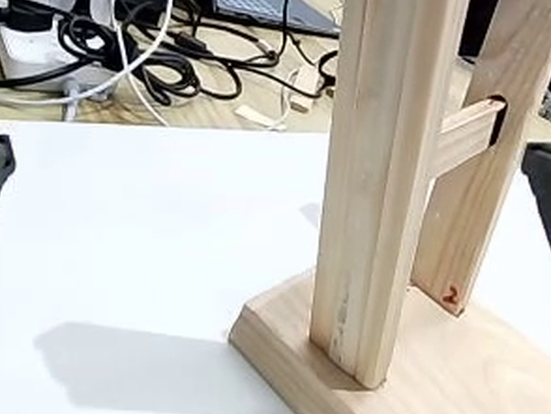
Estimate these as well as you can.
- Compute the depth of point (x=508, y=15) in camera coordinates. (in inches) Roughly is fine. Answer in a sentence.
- Relative to the camera, point (x=508, y=15) sits at a depth of 10 in.
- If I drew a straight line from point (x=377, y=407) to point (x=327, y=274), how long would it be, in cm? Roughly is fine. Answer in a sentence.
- Going straight from point (x=377, y=407) to point (x=327, y=274) covers 6 cm.
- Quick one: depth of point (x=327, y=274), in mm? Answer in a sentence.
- Point (x=327, y=274) appears at a camera distance of 251 mm.
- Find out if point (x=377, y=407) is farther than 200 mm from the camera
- Yes
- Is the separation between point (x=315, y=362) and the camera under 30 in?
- Yes
